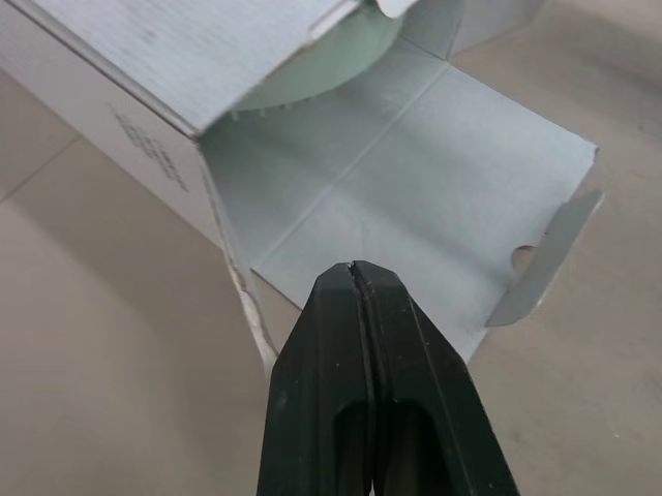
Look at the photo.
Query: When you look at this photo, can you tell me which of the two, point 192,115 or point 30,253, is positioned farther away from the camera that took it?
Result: Point 30,253.
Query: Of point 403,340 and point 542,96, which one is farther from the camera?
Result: Point 542,96.
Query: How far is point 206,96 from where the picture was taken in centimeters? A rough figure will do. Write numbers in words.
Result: Eight centimetres.
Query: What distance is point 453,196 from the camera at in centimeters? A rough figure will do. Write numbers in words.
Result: Seventeen centimetres.
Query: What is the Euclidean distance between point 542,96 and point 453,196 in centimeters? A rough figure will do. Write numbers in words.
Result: Eight centimetres.
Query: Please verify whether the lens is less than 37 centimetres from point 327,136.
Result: Yes.
